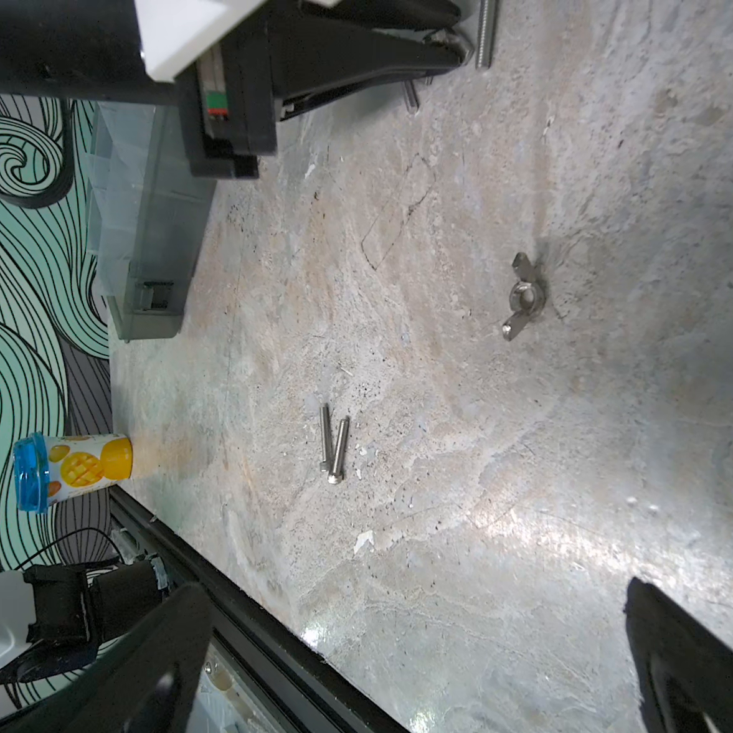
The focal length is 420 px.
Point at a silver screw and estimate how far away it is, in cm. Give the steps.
Position in the image: (344, 426)
Edges: (334, 483), (349, 418)
Size in pixels = sqrt((349 - 334)**2 + (483 - 418)**2) = 67 px
True size ~ 3.6 cm
Distance from the camera = focal length * true size / size in pixels = 420 * 3.6 / 67 = 22.6 cm
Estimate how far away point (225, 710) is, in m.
0.37
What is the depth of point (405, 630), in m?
0.21
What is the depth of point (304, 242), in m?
0.26
